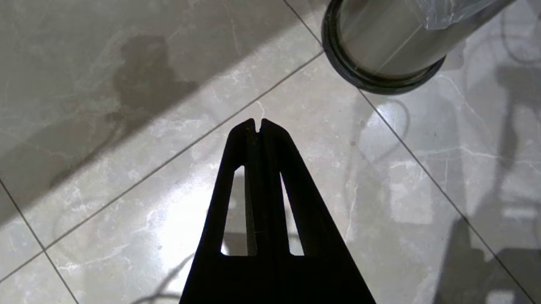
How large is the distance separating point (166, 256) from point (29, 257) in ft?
0.754

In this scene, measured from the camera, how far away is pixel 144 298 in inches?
24.98

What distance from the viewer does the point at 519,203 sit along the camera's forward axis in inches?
29.59

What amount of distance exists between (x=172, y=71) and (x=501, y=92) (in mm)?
607

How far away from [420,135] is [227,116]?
349mm

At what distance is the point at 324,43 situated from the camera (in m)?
0.766

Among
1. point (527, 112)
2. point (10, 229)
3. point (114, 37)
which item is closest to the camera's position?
point (10, 229)

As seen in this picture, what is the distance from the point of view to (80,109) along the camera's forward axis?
681 mm

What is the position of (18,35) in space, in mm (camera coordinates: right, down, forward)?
(-470, -218, 694)

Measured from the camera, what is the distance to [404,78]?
74.6 cm

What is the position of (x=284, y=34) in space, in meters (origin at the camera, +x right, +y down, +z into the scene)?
(0.023, -0.222, 0.765)

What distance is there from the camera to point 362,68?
73.3 cm

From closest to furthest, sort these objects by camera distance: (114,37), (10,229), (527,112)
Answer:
(10,229) < (114,37) < (527,112)

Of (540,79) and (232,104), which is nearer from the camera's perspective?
(232,104)

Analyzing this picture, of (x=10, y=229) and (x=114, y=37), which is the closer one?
(x=10, y=229)

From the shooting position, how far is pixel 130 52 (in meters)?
0.716

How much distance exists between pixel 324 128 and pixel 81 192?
441 mm

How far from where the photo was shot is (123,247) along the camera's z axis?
0.646 metres

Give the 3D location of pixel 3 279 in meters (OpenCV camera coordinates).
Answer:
(-0.443, 0.213, 0.611)

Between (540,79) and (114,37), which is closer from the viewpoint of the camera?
(114,37)

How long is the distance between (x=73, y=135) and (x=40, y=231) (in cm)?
17.3

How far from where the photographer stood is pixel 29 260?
0.622 metres

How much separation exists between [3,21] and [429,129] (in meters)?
0.814
